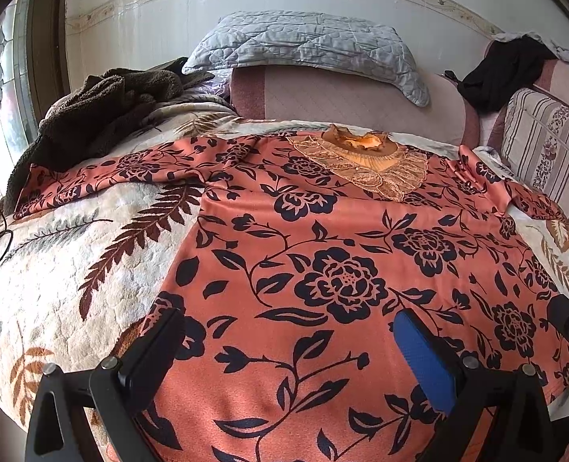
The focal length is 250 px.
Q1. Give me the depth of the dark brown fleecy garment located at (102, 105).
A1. 38.1cm.

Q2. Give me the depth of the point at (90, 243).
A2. 21.0cm.

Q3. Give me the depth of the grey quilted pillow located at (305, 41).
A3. 44.8cm.

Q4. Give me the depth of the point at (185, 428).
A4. 10.4cm.

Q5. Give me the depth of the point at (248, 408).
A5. 11.9cm.

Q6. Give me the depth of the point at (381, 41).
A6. 45.4cm.

